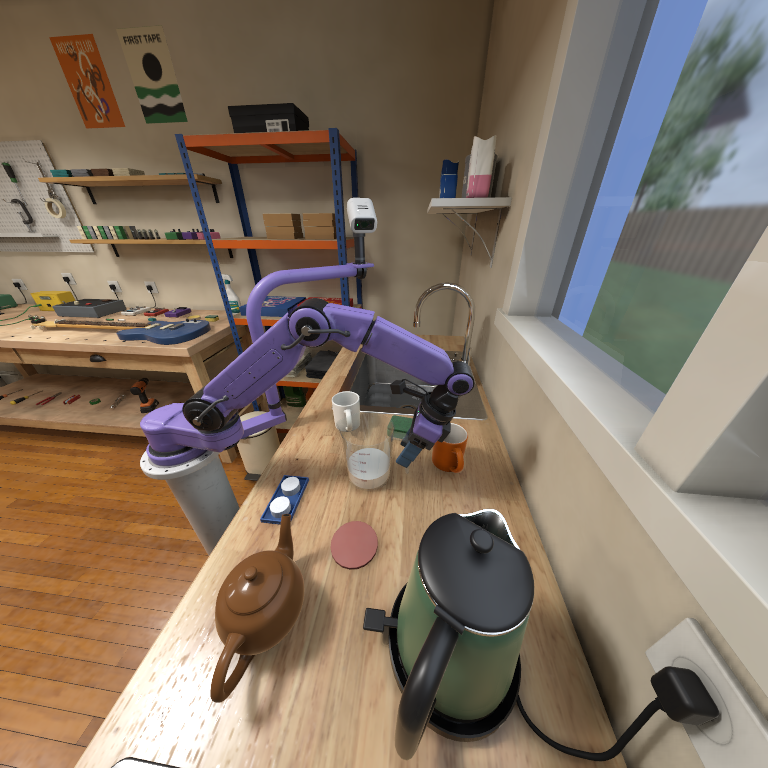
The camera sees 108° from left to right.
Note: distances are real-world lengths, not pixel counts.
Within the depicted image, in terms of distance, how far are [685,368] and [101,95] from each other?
9.169 feet

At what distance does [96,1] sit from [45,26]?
1.132 feet

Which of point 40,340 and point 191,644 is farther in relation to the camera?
point 40,340

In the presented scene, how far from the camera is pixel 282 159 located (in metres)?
1.604

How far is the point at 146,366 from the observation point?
5.268 ft

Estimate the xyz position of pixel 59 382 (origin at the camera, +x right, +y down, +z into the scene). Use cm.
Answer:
(-284.4, -1.3, 242.3)

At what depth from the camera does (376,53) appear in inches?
53.37

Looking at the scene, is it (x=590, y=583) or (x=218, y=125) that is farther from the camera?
(x=218, y=125)

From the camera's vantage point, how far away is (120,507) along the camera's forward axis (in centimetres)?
162.8

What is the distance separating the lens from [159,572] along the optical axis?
1.323 metres

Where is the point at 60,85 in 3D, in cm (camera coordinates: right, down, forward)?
(-182.4, -168.3, 156.0)

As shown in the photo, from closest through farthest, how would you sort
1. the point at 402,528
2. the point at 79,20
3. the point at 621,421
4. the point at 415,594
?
the point at 415,594
the point at 621,421
the point at 402,528
the point at 79,20

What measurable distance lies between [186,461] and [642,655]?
31.34 inches

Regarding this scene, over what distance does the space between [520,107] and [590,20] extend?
34.2 cm

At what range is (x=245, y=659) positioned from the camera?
0.368 meters

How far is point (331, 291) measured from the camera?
195.8 cm

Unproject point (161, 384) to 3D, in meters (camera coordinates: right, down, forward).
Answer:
(-1.923, 0.004, 2.390)

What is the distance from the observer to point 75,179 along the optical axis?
62.60 inches

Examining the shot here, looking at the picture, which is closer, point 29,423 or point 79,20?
point 79,20

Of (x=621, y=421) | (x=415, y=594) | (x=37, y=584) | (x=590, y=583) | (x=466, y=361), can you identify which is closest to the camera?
(x=415, y=594)

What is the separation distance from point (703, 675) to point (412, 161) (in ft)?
6.526

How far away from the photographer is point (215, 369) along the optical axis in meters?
2.410

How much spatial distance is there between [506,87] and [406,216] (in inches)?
30.51
